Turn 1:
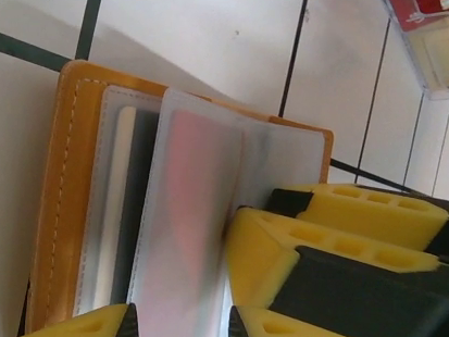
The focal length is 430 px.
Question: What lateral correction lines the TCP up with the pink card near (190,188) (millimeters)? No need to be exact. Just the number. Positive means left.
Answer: -2

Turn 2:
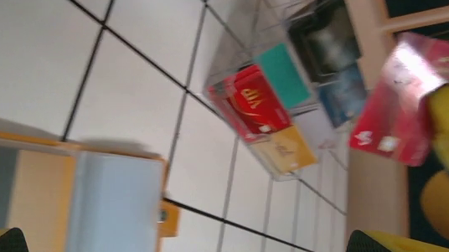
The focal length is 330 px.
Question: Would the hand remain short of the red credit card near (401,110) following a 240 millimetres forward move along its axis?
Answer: no

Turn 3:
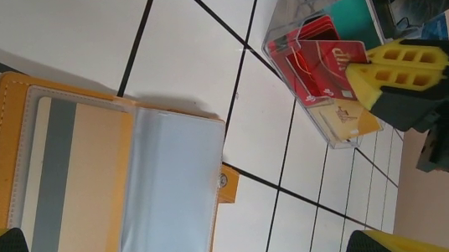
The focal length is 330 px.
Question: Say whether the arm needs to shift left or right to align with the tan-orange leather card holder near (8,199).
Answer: left

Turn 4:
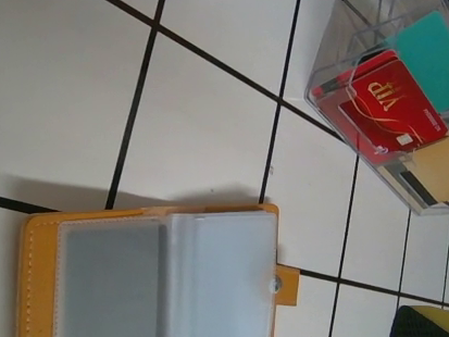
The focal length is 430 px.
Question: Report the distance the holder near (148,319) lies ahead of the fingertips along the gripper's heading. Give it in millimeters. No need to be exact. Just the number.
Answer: 75

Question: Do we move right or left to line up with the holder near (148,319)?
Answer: left

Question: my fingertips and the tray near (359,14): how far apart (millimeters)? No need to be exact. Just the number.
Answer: 312

